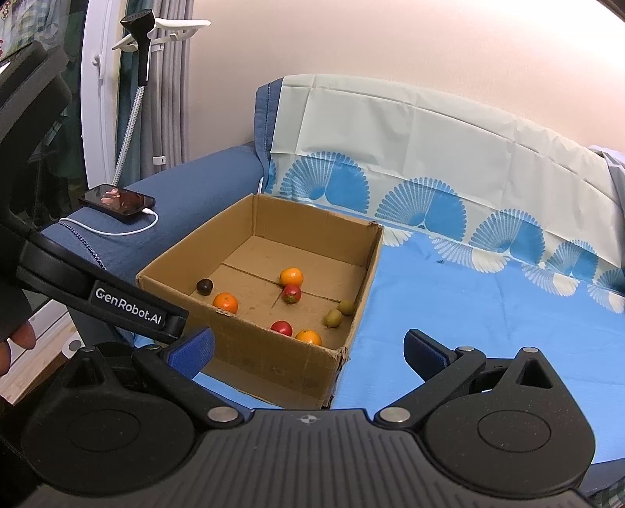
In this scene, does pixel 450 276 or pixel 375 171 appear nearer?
pixel 450 276

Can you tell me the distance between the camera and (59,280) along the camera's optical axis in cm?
7.8

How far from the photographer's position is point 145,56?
0.620 m

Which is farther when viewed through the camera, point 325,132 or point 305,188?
point 305,188

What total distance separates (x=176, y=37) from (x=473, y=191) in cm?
99.9

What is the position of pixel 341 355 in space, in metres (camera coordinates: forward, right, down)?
(0.278, 0.031, 0.093)

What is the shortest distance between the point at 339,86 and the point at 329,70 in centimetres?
15.2

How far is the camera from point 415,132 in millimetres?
720

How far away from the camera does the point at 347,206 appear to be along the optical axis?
837 mm

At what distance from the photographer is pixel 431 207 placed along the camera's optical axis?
2.547 feet

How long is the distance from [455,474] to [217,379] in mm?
384

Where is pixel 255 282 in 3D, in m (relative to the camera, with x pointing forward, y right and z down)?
(0.520, -0.099, 0.038)

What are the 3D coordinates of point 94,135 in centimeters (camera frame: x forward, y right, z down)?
(86.0, -87.3, -51.1)

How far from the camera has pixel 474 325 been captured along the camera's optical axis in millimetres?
505

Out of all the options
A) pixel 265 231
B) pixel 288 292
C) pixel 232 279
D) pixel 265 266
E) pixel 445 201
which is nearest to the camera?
pixel 288 292

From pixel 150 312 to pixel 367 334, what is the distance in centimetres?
41.3

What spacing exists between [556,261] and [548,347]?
1.401 ft

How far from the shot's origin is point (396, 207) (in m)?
0.801

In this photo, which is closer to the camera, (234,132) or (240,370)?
(240,370)

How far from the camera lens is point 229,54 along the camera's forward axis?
88.1 centimetres

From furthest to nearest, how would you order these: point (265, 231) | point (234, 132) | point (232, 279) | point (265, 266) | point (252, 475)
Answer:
point (234, 132) > point (265, 231) > point (265, 266) > point (232, 279) > point (252, 475)

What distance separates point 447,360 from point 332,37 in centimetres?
101.5

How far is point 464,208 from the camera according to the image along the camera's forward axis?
2.463 feet
